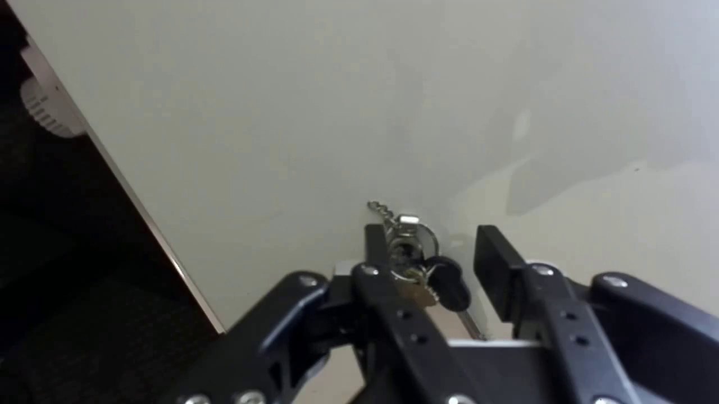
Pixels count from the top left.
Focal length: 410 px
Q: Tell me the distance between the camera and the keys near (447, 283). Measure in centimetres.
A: around 18.5cm
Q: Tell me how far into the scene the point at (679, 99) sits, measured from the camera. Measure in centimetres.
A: around 17.8cm
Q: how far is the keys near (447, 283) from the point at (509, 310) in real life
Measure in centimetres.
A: around 4.9cm
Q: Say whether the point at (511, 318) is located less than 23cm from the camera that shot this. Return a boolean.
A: true
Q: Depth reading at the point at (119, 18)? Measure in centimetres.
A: around 16.5cm
